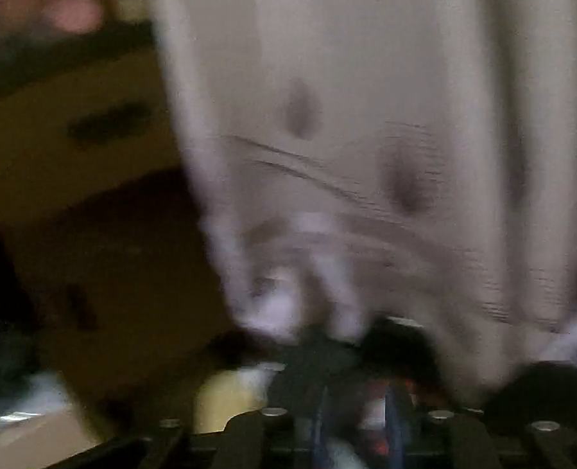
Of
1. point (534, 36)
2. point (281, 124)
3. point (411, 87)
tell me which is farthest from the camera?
point (281, 124)

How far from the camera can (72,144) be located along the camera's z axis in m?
0.54

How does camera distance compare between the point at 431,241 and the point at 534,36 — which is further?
the point at 431,241

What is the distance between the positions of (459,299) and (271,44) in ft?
1.06

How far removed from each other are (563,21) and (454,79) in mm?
90

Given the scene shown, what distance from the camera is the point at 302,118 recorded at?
491mm

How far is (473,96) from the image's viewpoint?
0.29 m

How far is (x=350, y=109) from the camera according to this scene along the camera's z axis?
1.411 ft

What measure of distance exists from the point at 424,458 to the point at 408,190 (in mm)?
335

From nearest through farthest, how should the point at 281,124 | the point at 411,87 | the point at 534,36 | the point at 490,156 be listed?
the point at 534,36 → the point at 490,156 → the point at 411,87 → the point at 281,124

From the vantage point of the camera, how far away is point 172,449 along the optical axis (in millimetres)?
84

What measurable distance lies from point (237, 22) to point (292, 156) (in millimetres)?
164

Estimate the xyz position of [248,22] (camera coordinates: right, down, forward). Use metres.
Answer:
(-0.050, -0.232, 0.486)

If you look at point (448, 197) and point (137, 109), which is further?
point (137, 109)

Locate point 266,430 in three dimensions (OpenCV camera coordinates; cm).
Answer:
(-0.5, 4.0, 9.3)

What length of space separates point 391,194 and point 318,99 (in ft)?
0.40

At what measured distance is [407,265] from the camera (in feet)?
1.42

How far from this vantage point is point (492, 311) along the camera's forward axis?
34.9 centimetres

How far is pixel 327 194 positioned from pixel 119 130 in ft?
0.87

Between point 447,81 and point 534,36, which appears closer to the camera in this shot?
point 534,36

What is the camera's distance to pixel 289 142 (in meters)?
0.52

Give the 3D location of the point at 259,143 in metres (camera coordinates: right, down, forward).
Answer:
(-0.034, -0.104, 0.540)

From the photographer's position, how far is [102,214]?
1.935ft
